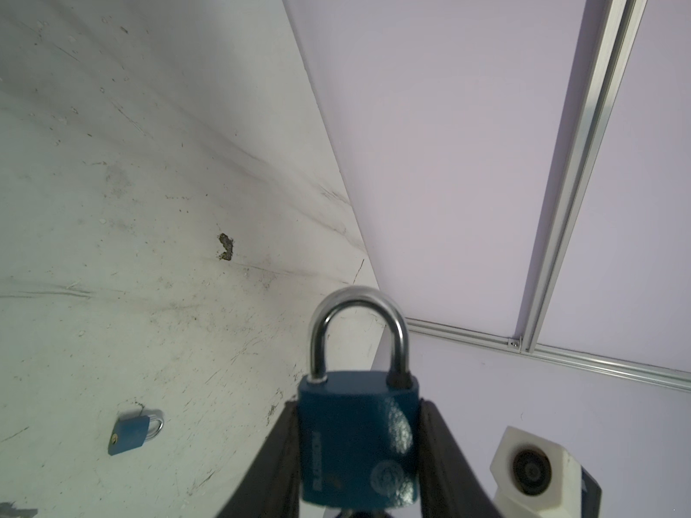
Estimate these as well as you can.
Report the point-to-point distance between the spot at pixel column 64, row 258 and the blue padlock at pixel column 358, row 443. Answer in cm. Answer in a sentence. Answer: The Euclidean distance from the spot at pixel column 64, row 258 to the blue padlock at pixel column 358, row 443 measures 26.1cm.
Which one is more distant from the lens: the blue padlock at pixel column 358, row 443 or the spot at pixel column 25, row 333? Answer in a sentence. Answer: Of the blue padlock at pixel column 358, row 443 and the spot at pixel column 25, row 333, the more remote from the camera is the spot at pixel column 25, row 333.
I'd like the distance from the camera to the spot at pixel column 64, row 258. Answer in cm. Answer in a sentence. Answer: In camera coordinates, the spot at pixel column 64, row 258 has a depth of 22.8cm.
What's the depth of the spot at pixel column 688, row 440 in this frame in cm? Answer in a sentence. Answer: The estimated depth of the spot at pixel column 688, row 440 from the camera is 57.0cm.
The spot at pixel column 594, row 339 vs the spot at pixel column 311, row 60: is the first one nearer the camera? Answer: no
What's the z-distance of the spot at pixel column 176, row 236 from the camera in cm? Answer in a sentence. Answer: From the look of it, the spot at pixel column 176, row 236 is 30.0cm from the camera.
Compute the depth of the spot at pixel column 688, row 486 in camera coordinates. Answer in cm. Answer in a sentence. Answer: Relative to the camera, the spot at pixel column 688, row 486 sits at a depth of 53.5cm.
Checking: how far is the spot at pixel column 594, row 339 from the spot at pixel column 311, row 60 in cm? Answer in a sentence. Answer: The vector from the spot at pixel column 594, row 339 to the spot at pixel column 311, row 60 has a length of 80.3cm.
